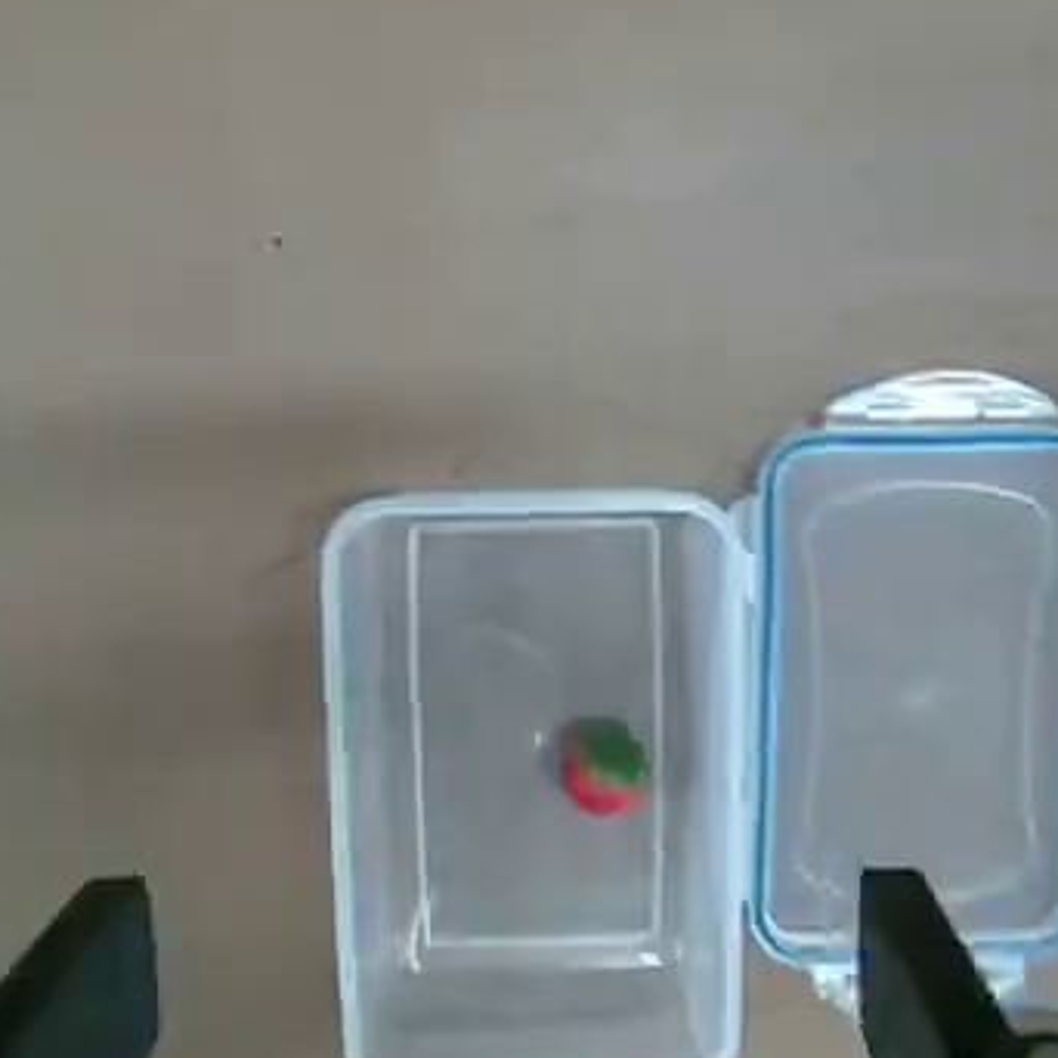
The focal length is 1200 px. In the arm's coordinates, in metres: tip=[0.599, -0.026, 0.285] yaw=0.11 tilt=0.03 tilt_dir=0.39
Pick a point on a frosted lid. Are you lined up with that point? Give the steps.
Frosted lid: pixel (938, 561)
Spot straight below the gripper: (536, 529)
Gap right in the image ≈ 0.146 m
Gap up in the image ≈ -0.013 m
Image right, in the arm's axes = (cos(yaw), sin(yaw)) = (cos(0.11), sin(0.11)) = (0.994, 0.110)
Image up, in the arm's axes = (-sin(yaw), cos(yaw)) = (-0.110, 0.994)
Move = gap right · image right + gap up · image up = 0.146 · (0.994, 0.110) + (-0.013) · (-0.110, 0.994) = (0.147, 0.003) m
Target = tip + move = (0.599, -0.026) + (0.147, 0.003) = (0.746, -0.023) m
Length of the move = √(0.147² + 0.003²) = 0.147 m
Lined up (within 0.02 m)? 0.147 ≥ 0.02, so no
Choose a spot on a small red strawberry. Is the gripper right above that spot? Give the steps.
Small red strawberry: pixel (601, 762)
Spot straight below the gripper: (536, 529)
Gap right in the image ≈ 0.022 m
Gap up in the image ≈ -0.083 m
Image right, in the arm's axes = (cos(yaw), sin(yaw)) = (cos(0.11), sin(0.11)) = (0.994, 0.110)
Image up, in the arm's axes = (-sin(yaw), cos(yaw)) = (-0.110, 0.994)
Move = gap right · image right + gap up · image up = 0.022 · (0.994, 0.110) + (-0.083) · (-0.110, 0.994) = (0.031, -0.080) m
Target = tip + move = (0.599, -0.026) + (0.031, -0.080) = (0.630, -0.106) m
Length of the move = √(0.031² + (-0.080)²) = 0.086 m
Lined up (within 0.02 m)? 0.086 ≥ 0.02, so no
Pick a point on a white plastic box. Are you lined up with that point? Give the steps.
White plastic box: pixel (892, 663)
Spot straight below the gripper: (536, 529)
Gap right in the image ≈ 0.131 m
Gap up in the image ≈ -0.052 m
Image right, in the arm's axes = (cos(yaw), sin(yaw)) = (cos(0.11), sin(0.11)) = (0.994, 0.110)
Image up, in the arm's axes = (-sin(yaw), cos(yaw)) = (-0.110, 0.994)
Move = gap right · image right + gap up · image up = 0.131 · (0.994, 0.110) + (-0.052) · (-0.110, 0.994) = (0.136, -0.037) m
Target = tip + move = (0.599, -0.026) + (0.136, -0.037) = (0.735, -0.063) m
Length of the move = √(0.136² + (-0.037)²) = 0.141 m
Lined up (within 0.02 m)? 0.141 ≥ 0.02, so no
